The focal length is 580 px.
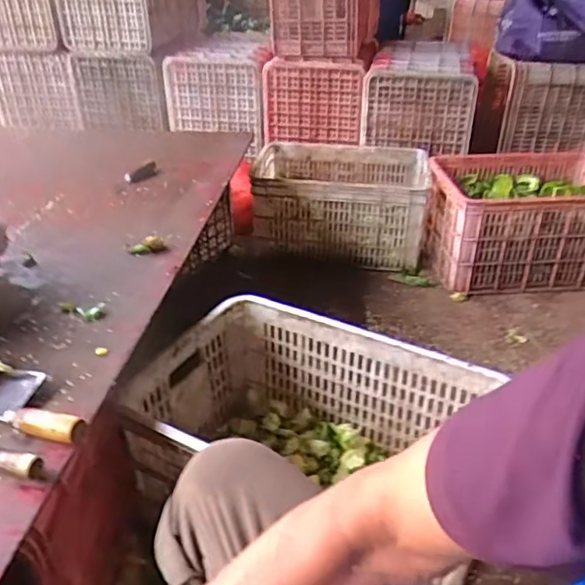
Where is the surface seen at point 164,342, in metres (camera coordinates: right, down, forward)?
(-0.301, 0.118, 1.361)

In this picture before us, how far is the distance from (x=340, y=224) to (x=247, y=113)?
1.786 ft

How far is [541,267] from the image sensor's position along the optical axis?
151.9 centimetres

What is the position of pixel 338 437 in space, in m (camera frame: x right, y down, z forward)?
(0.082, 0.260, 1.037)

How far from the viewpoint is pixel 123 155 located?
4.640 feet

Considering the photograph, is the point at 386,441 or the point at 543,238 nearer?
the point at 386,441

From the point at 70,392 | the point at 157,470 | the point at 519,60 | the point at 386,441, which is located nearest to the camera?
the point at 70,392

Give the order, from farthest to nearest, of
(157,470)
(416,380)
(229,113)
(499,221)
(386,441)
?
1. (229,113)
2. (499,221)
3. (386,441)
4. (416,380)
5. (157,470)

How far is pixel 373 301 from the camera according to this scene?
4.980 ft

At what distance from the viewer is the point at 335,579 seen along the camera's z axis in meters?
0.361

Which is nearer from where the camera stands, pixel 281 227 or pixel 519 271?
pixel 519 271

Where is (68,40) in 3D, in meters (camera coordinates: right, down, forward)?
(-0.770, -0.864, 1.991)

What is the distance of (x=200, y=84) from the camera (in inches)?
74.47

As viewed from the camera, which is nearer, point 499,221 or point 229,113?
point 499,221

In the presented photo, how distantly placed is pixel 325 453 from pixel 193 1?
187.6cm

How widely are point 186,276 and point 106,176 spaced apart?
1.041 feet

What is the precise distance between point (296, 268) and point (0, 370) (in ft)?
3.116

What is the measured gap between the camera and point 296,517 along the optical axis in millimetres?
379

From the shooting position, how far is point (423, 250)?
1.700 meters

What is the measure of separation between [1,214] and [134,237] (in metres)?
0.366

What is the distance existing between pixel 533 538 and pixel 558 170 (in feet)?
5.301

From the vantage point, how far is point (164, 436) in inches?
30.59

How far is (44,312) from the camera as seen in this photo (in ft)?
3.024
